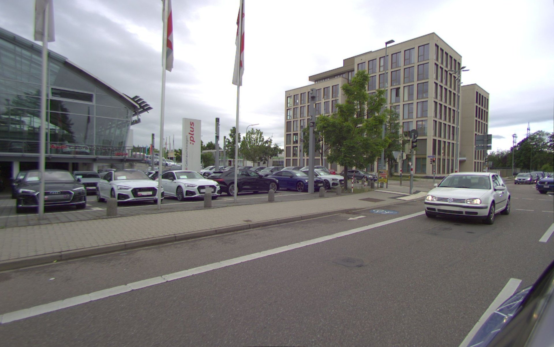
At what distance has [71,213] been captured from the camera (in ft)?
28.8

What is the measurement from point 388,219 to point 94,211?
921 cm

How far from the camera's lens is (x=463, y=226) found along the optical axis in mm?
7638

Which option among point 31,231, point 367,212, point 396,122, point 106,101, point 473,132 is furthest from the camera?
point 473,132

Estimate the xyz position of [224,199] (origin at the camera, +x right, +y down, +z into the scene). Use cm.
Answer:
(-229, 130, 1335)

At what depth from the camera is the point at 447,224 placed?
26.0 feet

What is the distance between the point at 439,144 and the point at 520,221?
179 ft

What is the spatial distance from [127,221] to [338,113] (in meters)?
14.1

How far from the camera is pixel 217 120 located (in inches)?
984

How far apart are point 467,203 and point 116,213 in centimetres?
972

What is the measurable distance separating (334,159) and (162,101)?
10733mm

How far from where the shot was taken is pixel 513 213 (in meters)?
9.71

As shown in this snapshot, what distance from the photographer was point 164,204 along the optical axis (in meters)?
11.2

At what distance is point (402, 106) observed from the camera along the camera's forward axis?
57965mm

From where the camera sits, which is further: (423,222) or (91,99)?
(91,99)

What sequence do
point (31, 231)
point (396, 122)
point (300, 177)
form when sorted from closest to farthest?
point (31, 231)
point (300, 177)
point (396, 122)

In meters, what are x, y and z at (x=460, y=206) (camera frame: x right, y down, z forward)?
(5.25, 0.97, 8.04)

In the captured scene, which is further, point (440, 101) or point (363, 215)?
point (440, 101)

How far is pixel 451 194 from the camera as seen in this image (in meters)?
8.35

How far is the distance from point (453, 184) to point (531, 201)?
638 cm

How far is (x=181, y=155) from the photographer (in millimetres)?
17322

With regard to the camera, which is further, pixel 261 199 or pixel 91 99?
pixel 91 99

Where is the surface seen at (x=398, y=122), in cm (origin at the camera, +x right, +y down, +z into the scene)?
(2101, -764, 4812)
